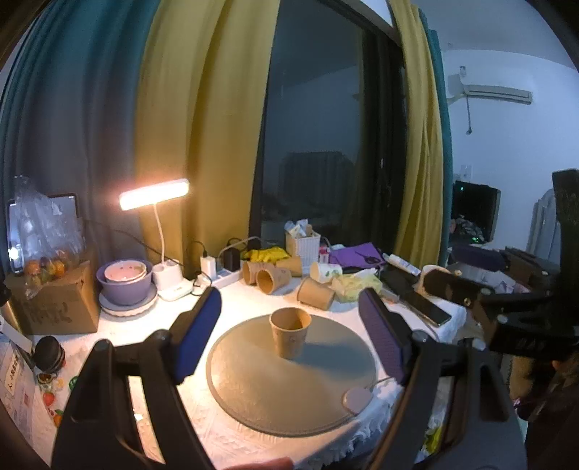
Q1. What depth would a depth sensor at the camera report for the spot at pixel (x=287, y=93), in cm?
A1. The scene depth at the spot at pixel (x=287, y=93) is 78.8 cm.

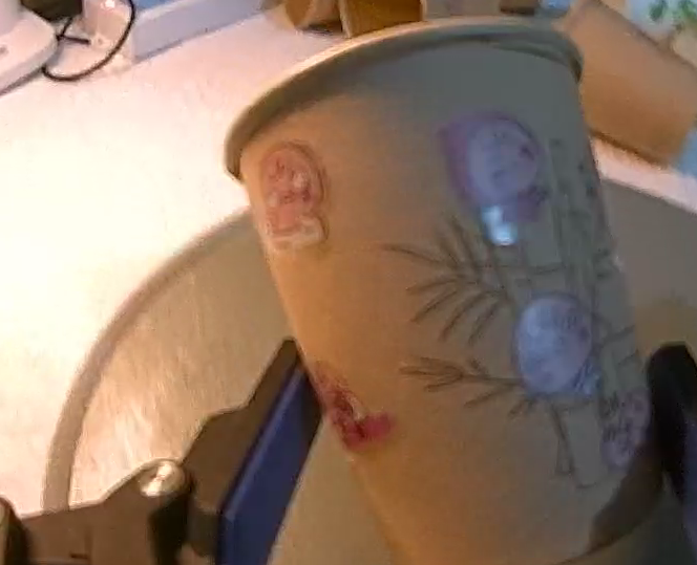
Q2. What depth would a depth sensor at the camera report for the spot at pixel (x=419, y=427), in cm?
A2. The scene depth at the spot at pixel (x=419, y=427) is 9.3 cm.

